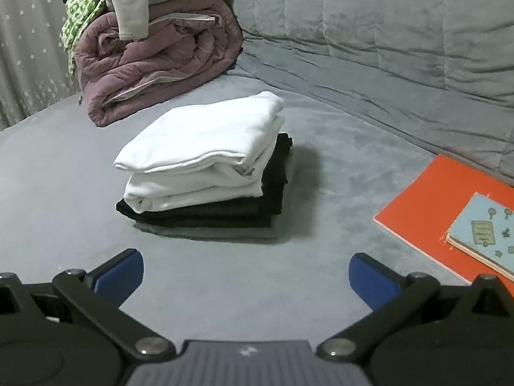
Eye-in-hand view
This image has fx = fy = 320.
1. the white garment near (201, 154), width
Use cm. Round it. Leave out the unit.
18
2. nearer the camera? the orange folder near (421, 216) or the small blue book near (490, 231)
small blue book
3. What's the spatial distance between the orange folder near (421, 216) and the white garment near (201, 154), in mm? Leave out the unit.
250
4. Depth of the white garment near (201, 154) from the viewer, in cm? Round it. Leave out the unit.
31
